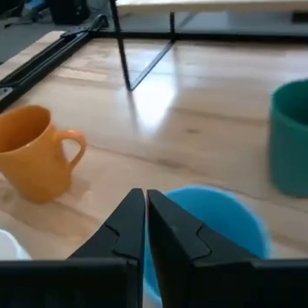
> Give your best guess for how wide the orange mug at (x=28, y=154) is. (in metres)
Approximately 0.078 metres.
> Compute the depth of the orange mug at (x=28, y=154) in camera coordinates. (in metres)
Roughly 0.290 metres.
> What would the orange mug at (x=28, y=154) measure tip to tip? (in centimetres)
Approximately 11.8 centimetres.
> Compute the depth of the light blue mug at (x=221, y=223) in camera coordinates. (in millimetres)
It's roughly 212 millimetres from the lens.
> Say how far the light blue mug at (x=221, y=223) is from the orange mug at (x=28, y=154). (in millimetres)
Somewhere around 197 millimetres.
